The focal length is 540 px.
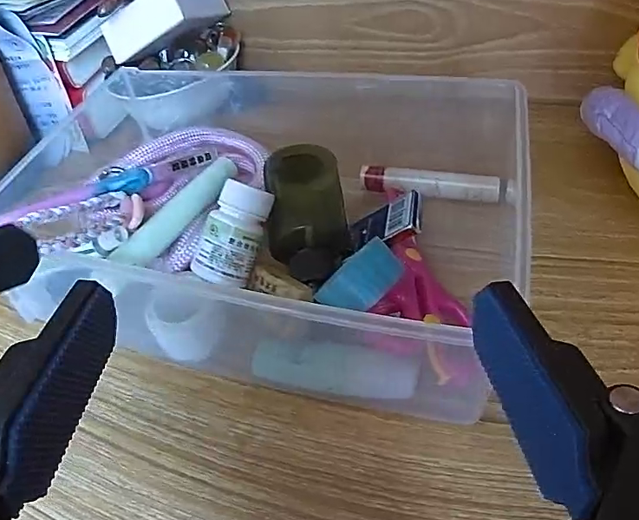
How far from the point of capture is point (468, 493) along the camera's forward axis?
19.5 centimetres

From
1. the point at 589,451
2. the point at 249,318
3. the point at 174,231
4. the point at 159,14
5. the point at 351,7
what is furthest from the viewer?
the point at 351,7

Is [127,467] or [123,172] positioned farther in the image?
[123,172]

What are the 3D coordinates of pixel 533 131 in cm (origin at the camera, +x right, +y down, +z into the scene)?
(15.0, -8.4, 34.6)

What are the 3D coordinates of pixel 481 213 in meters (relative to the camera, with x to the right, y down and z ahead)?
(0.092, -0.024, 0.297)

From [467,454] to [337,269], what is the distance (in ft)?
0.330

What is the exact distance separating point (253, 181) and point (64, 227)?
109 millimetres

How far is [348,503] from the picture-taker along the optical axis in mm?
200

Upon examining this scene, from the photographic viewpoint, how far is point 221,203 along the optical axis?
252mm

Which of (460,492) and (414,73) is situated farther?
(414,73)

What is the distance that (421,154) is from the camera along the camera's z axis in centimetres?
30.4

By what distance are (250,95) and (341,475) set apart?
8.54 inches

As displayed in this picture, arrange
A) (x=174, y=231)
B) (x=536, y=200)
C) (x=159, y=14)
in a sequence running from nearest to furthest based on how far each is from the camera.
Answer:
(x=174, y=231), (x=536, y=200), (x=159, y=14)

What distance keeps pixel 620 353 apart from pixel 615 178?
13.0 centimetres

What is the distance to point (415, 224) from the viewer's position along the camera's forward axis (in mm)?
257

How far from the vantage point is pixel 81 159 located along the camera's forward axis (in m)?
0.299

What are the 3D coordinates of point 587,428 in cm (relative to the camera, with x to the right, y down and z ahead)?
(3.9, 2.6, 7.0)

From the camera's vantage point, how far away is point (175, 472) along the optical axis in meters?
0.216

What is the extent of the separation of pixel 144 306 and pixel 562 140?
0.283 metres

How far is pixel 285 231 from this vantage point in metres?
0.252

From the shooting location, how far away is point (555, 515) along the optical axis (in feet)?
0.592

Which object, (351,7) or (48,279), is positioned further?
(351,7)

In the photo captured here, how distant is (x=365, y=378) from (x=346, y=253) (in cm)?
7.7
